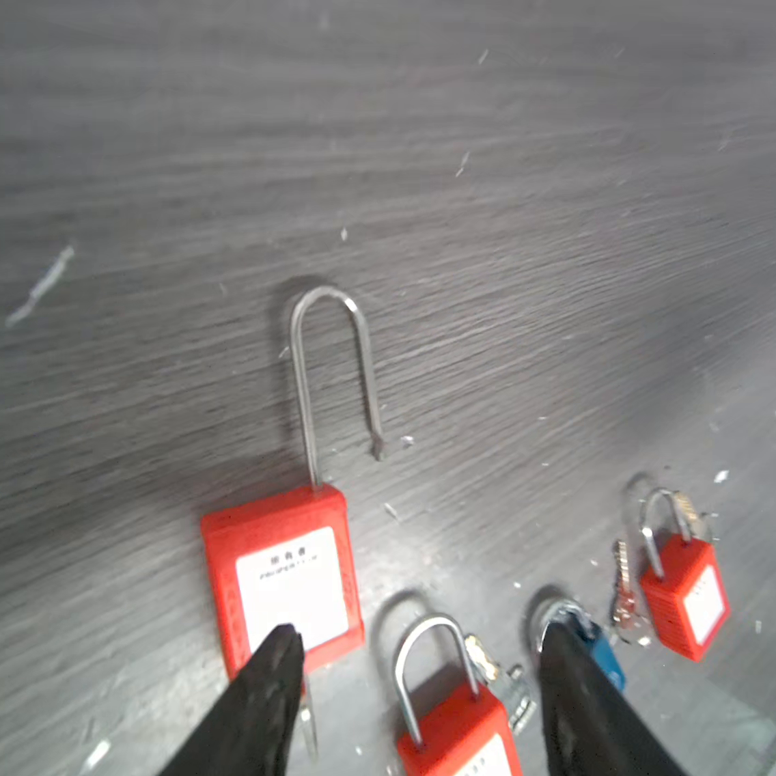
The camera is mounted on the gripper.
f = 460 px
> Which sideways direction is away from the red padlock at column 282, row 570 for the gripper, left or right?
right
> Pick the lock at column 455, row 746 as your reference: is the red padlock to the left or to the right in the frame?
left
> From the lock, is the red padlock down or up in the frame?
up
